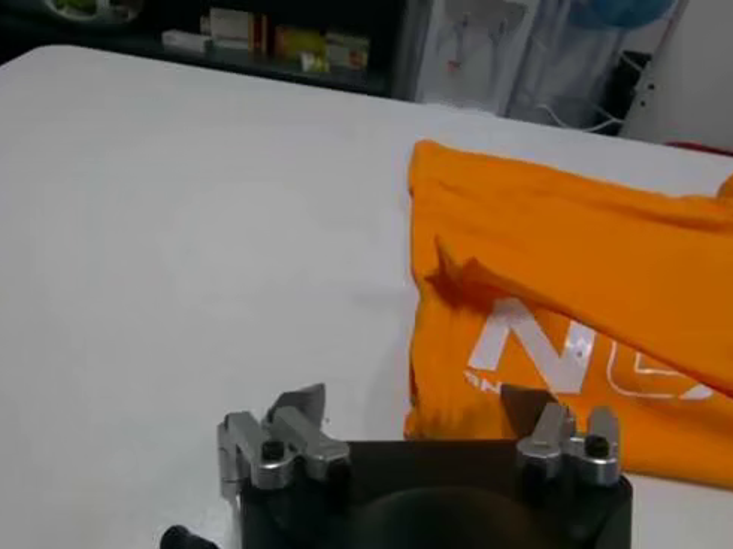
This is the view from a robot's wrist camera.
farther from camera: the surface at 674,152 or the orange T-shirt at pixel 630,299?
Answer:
The surface at 674,152.
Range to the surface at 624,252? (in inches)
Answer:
14.4 in.
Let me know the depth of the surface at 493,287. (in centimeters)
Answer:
29.7 cm.
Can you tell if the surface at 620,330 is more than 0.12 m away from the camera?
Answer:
Yes.
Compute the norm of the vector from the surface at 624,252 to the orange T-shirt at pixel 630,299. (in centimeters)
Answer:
6.0 cm.
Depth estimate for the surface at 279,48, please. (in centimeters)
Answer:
167.9 cm.
